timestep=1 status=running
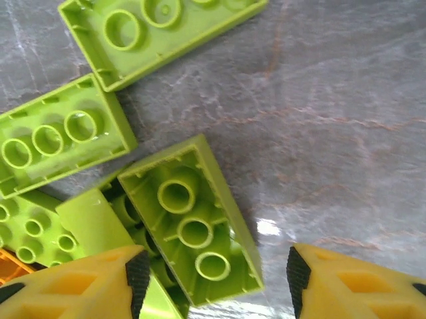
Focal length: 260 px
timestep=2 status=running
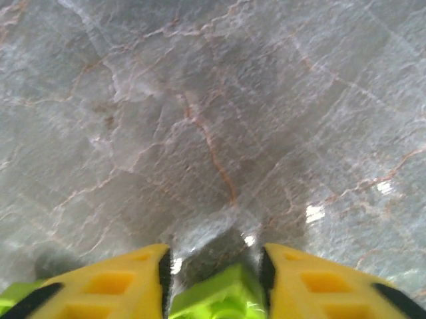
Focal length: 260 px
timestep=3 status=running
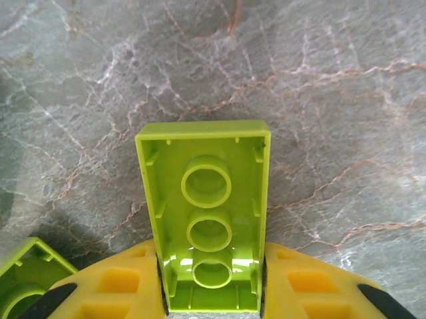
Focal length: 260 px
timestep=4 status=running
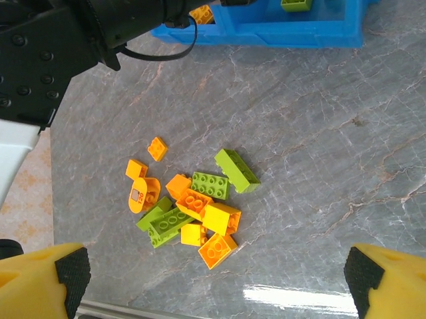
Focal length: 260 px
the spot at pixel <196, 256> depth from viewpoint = 40.4cm.
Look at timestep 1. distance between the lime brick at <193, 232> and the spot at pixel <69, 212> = 4.5cm.
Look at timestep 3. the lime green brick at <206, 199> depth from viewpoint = 7.4cm.
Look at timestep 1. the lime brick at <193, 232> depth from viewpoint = 10.4cm.
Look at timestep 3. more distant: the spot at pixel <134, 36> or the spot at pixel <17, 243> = The spot at pixel <17, 243>.
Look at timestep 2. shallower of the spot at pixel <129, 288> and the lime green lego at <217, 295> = The spot at pixel <129, 288>.
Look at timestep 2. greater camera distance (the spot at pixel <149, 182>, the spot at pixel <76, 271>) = The spot at pixel <149, 182>.
